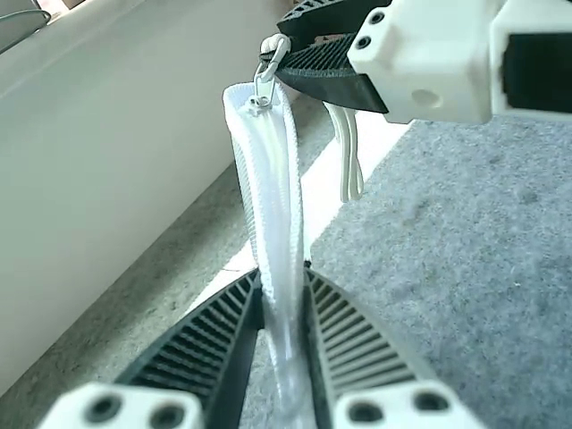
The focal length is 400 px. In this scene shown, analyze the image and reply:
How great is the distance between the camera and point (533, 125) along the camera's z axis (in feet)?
1.20

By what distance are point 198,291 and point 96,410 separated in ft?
1.18

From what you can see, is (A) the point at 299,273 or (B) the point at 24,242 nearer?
(A) the point at 299,273

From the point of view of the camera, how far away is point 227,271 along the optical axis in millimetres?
426

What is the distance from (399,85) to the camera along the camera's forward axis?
0.15 meters

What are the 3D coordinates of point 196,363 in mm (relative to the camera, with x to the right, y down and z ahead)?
(-20, 33, 91)

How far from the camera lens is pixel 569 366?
22.6 centimetres

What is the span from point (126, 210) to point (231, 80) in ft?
0.76

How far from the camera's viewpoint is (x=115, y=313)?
0.47 m

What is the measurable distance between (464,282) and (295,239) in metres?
0.20

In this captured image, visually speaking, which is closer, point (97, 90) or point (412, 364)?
point (412, 364)

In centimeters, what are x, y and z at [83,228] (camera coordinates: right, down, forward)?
(-24.1, 1.7, 48.4)

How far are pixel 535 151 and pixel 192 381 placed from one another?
1.171 feet

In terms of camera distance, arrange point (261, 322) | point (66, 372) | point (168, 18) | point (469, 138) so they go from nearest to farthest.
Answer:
1. point (261, 322)
2. point (469, 138)
3. point (66, 372)
4. point (168, 18)

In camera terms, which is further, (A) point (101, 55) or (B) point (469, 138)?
(A) point (101, 55)

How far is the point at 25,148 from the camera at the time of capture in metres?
0.43

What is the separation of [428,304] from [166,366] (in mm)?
243

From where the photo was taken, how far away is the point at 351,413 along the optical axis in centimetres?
7.2

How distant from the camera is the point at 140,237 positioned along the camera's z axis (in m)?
0.53

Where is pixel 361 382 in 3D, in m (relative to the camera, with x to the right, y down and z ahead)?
(0.015, 0.034, 0.082)

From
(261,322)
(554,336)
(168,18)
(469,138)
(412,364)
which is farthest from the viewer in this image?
(168,18)

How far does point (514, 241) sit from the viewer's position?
29.5 cm

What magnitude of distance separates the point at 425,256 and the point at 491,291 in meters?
0.06
